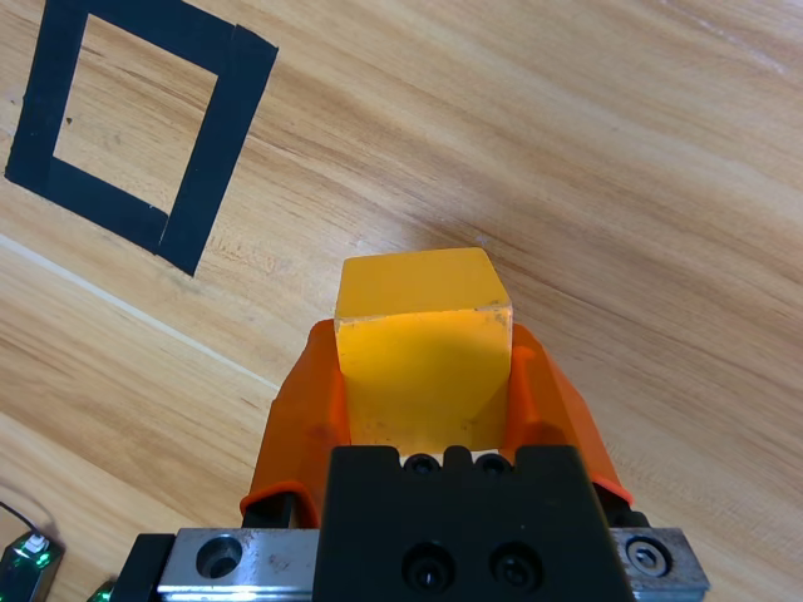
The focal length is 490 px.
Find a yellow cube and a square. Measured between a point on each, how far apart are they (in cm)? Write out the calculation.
Yellow cube: pixel (422, 319), depth ≈ 11.0 cm
Square: pixel (221, 47), depth ≈ 19.5 cm
Difference across the image ≈ 13.2 cm
Depth difference = 19.5 - 11.0 = 8.5 cm
Total distance = √(difference across the image² + depth difference²) = √(13.2² + 8.5²) = 15.7 cm
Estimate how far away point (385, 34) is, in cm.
18.3
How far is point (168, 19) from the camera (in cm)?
19.6
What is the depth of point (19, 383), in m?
0.249
